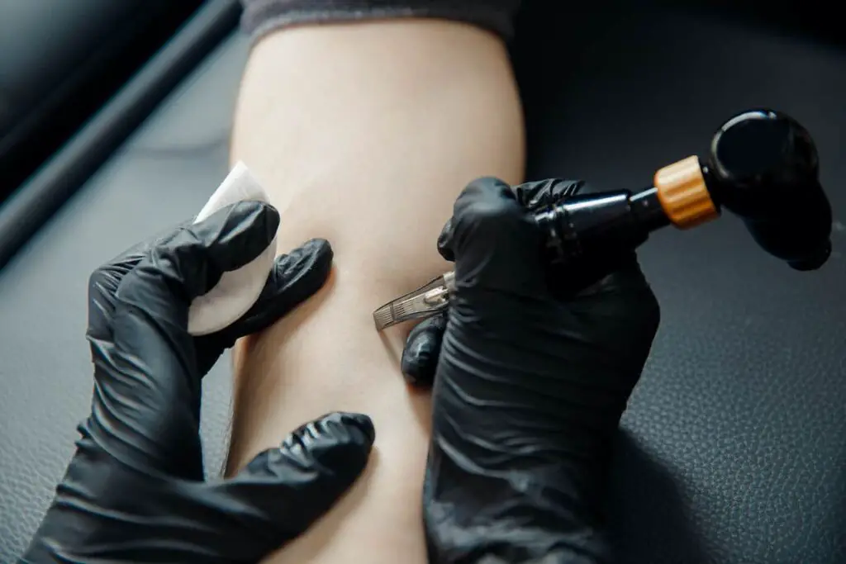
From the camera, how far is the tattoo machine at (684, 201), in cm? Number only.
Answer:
39.7
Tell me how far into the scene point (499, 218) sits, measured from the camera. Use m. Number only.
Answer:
0.435
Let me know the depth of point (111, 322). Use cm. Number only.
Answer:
47.2
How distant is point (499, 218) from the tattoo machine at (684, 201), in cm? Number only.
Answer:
7.2
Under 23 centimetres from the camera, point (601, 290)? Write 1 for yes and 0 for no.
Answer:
0
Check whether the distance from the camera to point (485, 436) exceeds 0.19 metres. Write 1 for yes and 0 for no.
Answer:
1
